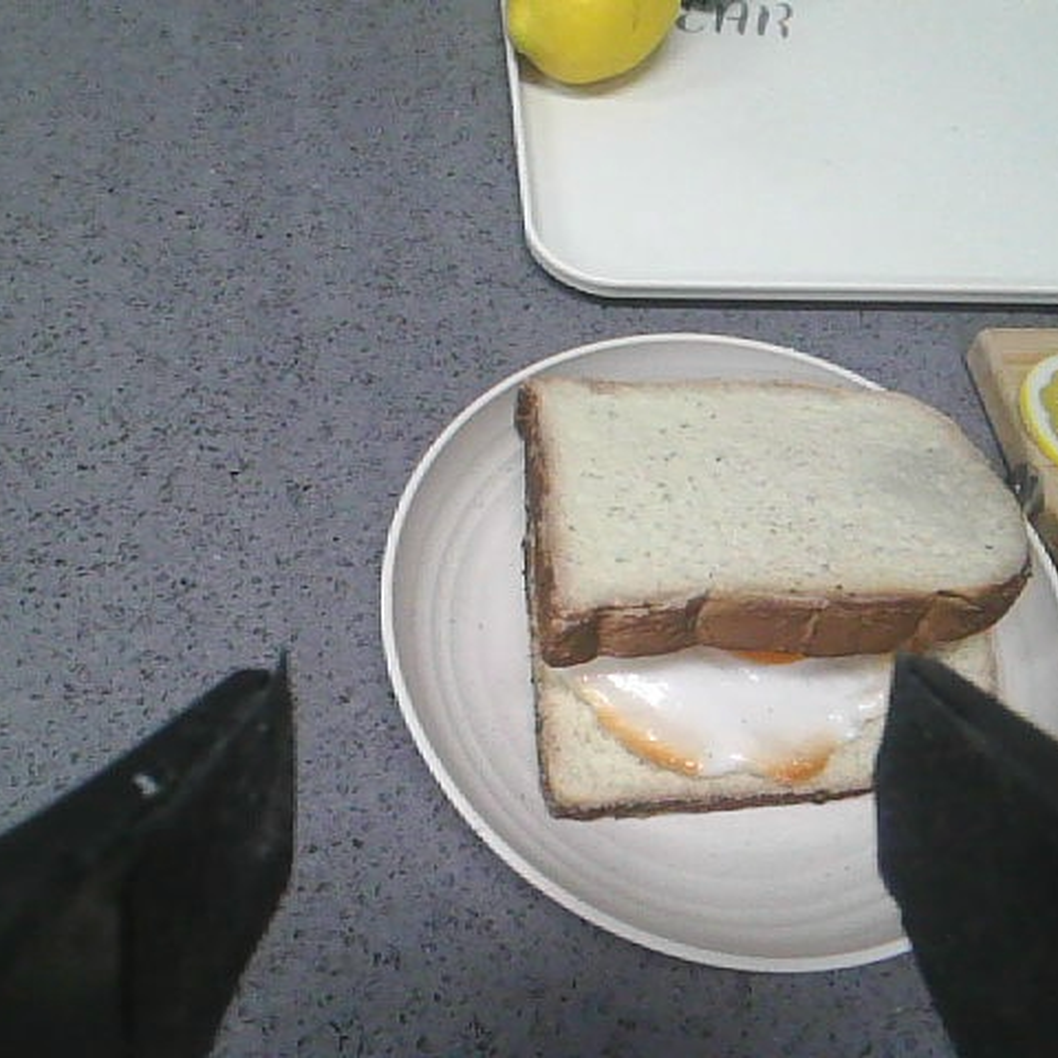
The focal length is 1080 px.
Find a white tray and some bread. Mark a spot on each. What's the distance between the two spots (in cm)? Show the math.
White tray: at (884, 148), depth ≈ 48.5 cm
Bread: at (739, 516), depth ≈ 29.9 cm
Gap across the image ≈ 18.3 cm
Depth gap = 48.5 − 29.9 = 18.6 cm
Distance = √(gap across the image² + depth gap²) = √(18.3² + 18.6²) = 26.1 cm
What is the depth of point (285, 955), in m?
0.263
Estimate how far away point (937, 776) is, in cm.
9.7
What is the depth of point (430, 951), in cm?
26.9
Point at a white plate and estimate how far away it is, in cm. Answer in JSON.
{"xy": [763, 887], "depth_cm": 28.5}
